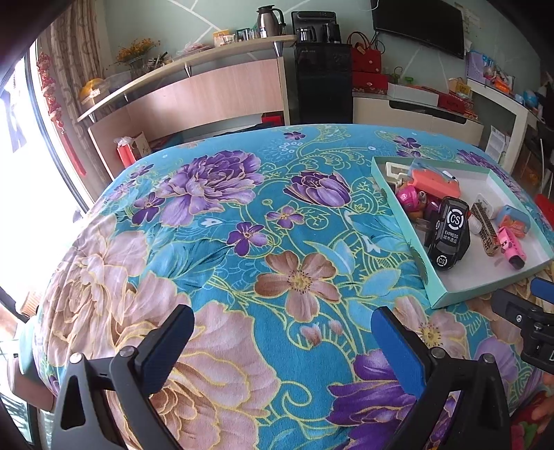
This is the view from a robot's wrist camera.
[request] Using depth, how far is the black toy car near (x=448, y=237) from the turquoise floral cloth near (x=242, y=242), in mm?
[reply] 210 millimetres
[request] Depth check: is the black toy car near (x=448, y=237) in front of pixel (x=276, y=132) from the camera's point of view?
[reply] Yes
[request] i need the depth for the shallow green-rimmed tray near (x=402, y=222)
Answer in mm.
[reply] 207 millimetres
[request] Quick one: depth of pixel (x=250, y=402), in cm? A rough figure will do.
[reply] 12 centimetres
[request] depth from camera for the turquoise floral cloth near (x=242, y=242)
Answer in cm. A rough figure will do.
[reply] 23 centimetres
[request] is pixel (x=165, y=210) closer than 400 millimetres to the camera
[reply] Yes
